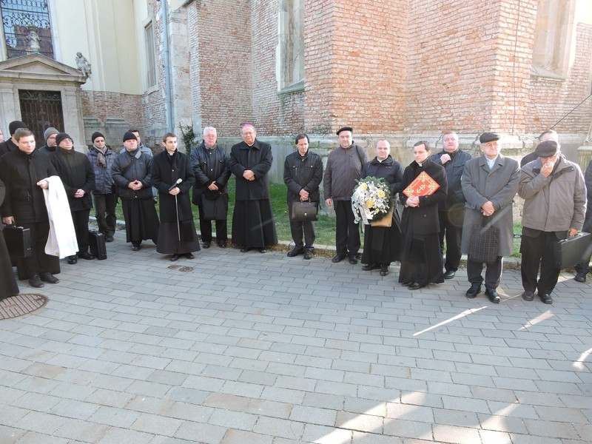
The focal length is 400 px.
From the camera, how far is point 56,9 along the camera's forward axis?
1886 centimetres

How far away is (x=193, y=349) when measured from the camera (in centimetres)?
383

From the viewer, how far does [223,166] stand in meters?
7.20

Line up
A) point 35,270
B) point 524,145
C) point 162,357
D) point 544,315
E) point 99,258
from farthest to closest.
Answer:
point 524,145
point 99,258
point 35,270
point 544,315
point 162,357

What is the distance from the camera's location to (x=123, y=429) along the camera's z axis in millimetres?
2775

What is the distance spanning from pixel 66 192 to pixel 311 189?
12.7 feet

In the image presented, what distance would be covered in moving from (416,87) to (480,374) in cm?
764

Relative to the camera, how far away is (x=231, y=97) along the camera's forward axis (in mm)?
15648

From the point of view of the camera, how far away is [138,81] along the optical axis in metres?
21.2

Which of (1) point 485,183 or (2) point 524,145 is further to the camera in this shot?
(2) point 524,145

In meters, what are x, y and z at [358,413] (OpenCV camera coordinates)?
(0.45, 1.39, 2.93)

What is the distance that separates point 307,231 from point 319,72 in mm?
4056

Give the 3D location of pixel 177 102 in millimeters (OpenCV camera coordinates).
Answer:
(-4733, -4792, 16188)

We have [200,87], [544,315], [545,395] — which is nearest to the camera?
[545,395]

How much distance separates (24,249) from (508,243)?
6.06m

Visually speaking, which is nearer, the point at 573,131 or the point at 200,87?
the point at 573,131

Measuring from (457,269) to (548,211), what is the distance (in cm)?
168

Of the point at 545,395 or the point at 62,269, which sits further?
the point at 62,269

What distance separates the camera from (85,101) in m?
19.5

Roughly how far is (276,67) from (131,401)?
1294 cm

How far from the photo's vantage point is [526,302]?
491cm

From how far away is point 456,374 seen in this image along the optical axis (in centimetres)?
341

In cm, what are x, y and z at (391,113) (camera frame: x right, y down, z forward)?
(228, -258, 962)
